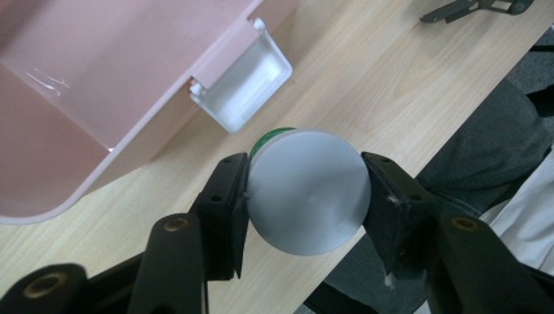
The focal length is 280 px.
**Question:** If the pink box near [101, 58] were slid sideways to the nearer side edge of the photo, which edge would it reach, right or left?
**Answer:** left

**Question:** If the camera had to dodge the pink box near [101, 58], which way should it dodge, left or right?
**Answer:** right

